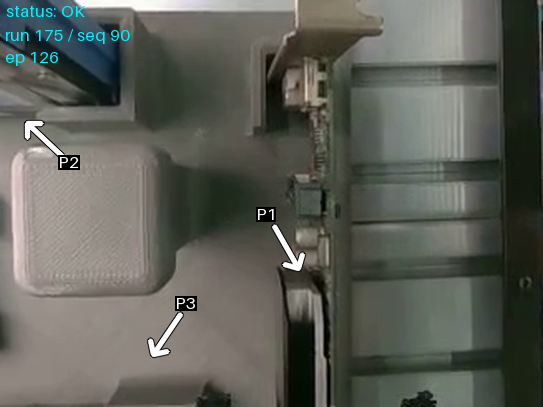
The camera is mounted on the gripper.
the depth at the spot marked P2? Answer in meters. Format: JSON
{"result_m": 0.258}

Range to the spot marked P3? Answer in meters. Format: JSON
{"result_m": 0.263}

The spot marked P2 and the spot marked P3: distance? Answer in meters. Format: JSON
{"result_m": 0.104}

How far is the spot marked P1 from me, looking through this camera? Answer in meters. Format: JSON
{"result_m": 0.201}

